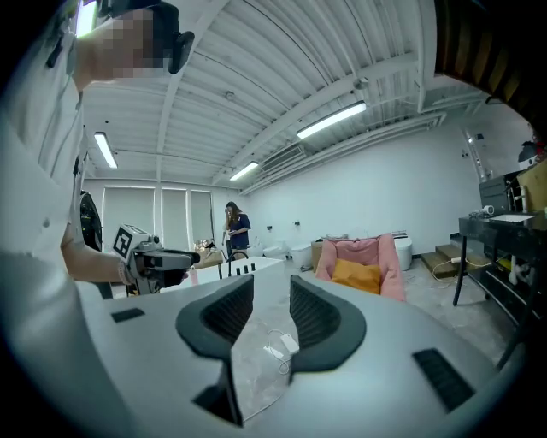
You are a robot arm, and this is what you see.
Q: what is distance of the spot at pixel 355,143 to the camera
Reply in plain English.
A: The spot at pixel 355,143 sits 2.24 m from the camera.
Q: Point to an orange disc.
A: I can't spot any orange disc.
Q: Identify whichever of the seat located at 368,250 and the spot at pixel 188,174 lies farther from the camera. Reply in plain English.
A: Between the seat located at 368,250 and the spot at pixel 188,174, the object deeper in the scene is the spot at pixel 188,174.
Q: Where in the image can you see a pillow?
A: 356,273
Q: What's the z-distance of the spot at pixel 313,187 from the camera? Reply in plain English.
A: Along the camera's viewing axis, the spot at pixel 313,187 is 3.38 m out.
